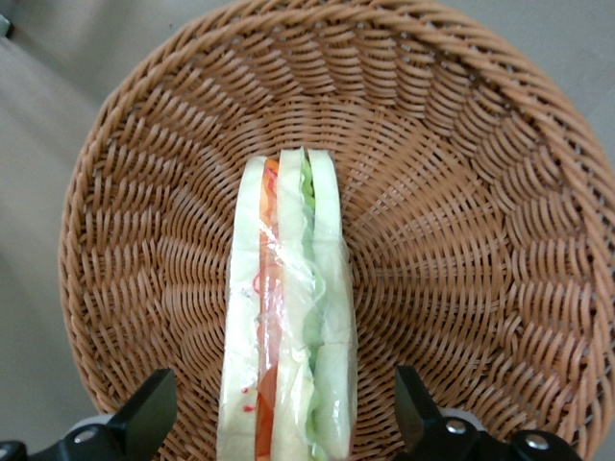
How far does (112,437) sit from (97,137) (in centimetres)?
16.7

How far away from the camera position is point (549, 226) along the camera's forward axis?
171mm

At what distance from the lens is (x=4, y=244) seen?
0.306 metres

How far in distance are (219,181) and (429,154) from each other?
12.7 centimetres

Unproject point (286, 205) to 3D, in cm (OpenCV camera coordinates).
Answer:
(-1.1, -1.5, 17.5)

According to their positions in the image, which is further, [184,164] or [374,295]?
[184,164]

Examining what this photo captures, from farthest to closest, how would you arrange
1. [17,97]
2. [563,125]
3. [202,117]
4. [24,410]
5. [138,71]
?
[24,410] → [17,97] → [202,117] → [138,71] → [563,125]

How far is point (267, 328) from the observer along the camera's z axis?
14.0 cm

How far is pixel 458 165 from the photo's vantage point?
204 millimetres

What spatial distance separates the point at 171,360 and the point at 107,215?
106mm

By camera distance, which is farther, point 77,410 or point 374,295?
point 77,410

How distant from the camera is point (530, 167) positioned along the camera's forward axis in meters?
0.169

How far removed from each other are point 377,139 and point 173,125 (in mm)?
119

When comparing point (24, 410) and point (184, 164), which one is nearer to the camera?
point (184, 164)

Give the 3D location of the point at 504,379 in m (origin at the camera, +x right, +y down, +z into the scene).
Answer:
(0.103, 0.076, 0.196)

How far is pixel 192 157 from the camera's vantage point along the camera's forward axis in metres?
0.241

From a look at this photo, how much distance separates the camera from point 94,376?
22.3 cm

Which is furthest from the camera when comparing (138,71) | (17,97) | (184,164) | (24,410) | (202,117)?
(24,410)

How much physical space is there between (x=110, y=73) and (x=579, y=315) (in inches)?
12.67

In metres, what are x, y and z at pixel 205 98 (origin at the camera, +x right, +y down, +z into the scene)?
(-0.060, -0.079, 0.212)

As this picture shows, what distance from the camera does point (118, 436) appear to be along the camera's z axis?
0.098 meters

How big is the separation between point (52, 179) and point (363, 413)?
28.6 centimetres

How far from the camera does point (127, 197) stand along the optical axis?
231 mm
